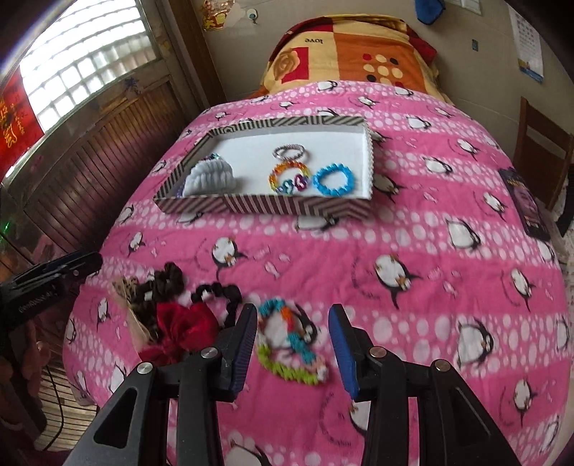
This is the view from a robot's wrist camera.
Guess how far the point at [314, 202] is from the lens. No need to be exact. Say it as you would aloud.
twenty-four centimetres

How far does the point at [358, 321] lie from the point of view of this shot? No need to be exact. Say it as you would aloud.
nineteen centimetres

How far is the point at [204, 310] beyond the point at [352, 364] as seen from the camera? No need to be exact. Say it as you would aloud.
thirteen centimetres

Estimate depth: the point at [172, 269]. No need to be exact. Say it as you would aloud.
twenty-four centimetres

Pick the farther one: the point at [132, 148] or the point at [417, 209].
the point at [132, 148]

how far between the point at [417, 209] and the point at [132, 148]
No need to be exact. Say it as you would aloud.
seventy-one centimetres

